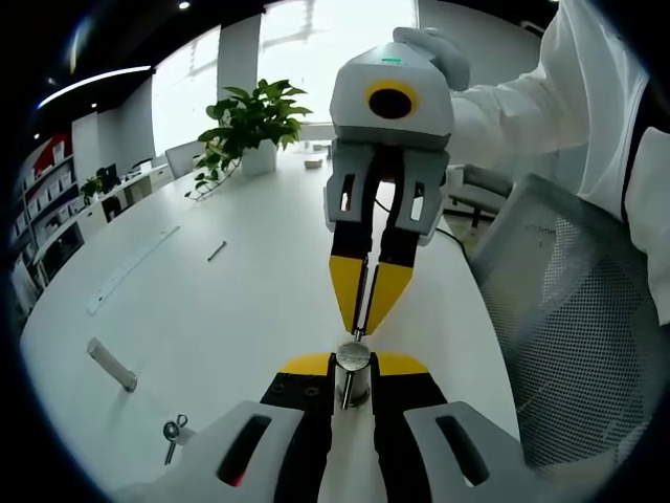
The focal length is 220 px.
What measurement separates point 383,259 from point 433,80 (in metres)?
0.106

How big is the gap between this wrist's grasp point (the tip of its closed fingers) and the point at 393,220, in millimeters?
85

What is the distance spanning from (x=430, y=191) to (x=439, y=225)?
276 mm

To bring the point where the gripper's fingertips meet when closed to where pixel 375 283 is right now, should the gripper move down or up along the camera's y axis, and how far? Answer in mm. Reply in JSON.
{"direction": "up", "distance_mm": 42}

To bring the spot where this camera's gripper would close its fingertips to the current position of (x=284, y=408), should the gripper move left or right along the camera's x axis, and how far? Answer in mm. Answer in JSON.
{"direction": "left", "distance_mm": 24}

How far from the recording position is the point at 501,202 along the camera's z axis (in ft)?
4.422

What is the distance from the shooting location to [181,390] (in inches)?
5.03

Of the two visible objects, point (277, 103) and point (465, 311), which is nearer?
point (465, 311)

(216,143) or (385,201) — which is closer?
(385,201)

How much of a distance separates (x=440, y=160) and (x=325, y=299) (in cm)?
17.7

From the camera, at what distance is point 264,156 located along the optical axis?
26.60 inches

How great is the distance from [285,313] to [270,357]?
5.4 centimetres

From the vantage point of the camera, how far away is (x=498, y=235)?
25.2cm

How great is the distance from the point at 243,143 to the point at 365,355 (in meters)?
0.718

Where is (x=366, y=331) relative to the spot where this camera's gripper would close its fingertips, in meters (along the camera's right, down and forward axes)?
(0.007, -0.012, 0.014)

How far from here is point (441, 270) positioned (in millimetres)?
278

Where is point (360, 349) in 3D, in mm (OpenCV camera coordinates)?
(7, 54, 120)

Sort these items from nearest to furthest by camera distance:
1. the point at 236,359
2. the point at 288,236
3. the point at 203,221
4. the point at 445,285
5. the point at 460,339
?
the point at 236,359
the point at 460,339
the point at 445,285
the point at 288,236
the point at 203,221

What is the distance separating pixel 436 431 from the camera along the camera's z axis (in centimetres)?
4.4

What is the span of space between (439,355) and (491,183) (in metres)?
1.918

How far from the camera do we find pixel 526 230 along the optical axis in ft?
0.701

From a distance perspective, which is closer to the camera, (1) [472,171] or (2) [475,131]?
(2) [475,131]

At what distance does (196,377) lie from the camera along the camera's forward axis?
0.143 meters

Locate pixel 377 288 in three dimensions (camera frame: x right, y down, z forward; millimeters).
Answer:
(17, 20, 128)

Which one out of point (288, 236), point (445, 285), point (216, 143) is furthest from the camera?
point (216, 143)

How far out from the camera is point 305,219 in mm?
398

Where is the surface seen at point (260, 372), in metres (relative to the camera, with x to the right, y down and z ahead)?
(-0.077, 0.101, 0.160)
